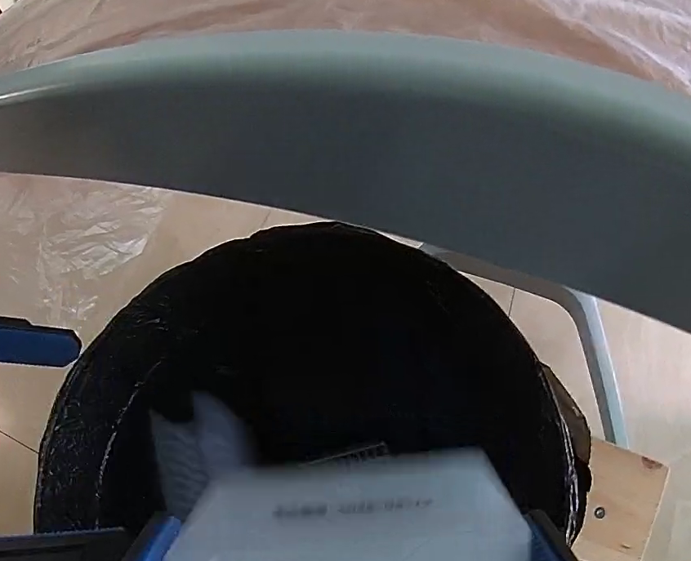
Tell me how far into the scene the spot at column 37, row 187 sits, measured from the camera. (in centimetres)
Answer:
40.6 cm
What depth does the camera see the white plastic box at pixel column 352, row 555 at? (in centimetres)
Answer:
9.0 cm
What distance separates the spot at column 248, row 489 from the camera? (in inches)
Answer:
4.2 in
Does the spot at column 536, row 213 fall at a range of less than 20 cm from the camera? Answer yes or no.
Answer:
yes
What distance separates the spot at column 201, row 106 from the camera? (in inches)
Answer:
3.3 in
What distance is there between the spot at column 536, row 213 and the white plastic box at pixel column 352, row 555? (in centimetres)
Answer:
7.3 cm
